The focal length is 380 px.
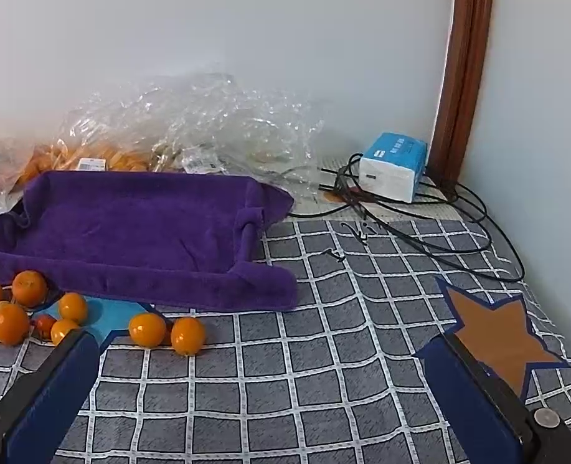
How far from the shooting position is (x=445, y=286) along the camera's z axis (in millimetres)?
420

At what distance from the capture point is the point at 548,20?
1.308ft

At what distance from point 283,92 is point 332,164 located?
0.524 feet

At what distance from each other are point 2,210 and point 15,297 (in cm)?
18.9

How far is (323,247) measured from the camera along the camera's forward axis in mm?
460

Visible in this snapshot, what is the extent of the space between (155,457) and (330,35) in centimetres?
63.2

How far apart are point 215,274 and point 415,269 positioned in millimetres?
238

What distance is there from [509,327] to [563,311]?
0.144m

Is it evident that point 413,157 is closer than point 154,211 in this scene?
No

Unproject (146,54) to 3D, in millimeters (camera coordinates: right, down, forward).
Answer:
(-229, -295, 560)

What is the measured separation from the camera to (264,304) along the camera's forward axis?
0.378m

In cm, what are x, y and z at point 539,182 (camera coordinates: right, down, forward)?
(37.8, -7.0, 47.7)

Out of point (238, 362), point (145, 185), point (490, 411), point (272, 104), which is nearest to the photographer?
point (490, 411)

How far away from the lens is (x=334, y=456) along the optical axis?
0.840 ft

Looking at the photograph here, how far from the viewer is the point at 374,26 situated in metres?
0.584

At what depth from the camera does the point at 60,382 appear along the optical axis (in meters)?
0.079

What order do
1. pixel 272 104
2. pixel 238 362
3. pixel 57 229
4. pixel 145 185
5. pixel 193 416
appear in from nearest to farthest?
pixel 193 416, pixel 238 362, pixel 57 229, pixel 145 185, pixel 272 104

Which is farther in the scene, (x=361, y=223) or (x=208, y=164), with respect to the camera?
(x=208, y=164)

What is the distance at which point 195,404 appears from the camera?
0.934 ft

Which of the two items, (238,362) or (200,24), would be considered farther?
(200,24)

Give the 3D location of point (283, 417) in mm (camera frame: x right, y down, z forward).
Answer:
(0, 148, 283)

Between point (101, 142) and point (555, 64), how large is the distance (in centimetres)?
71.5

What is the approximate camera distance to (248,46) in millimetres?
580
